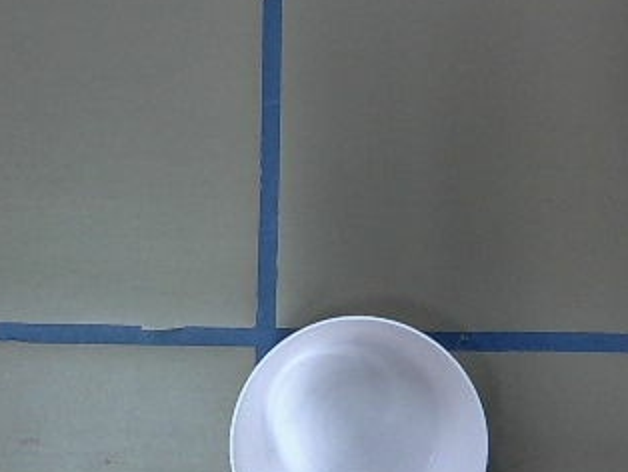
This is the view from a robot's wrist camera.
Q: What's the 3D distance the spot at <475, 373> to the spot at <139, 287>? Tell me briefly.
A: About 17.8 centimetres, straight-line.
Q: distance camera the spot at <475, 373>
Tell me briefly.
A: Around 47.8 centimetres.
Q: What's the distance from my viewpoint to the spot at <139, 287>? Tell me briefly.
A: The camera is 47.7 centimetres from the spot at <139, 287>.
Q: What's the range from the camera to the spot at <515, 257>? Tell me briefly.
A: 47.8 centimetres.
Q: Report the depth value at the spot at <549, 317>. Tell me briefly.
A: 47.8 centimetres.
Q: What's the distance from my viewpoint to the spot at <405, 95>? Tell me briefly.
A: Its depth is about 47.8 centimetres.
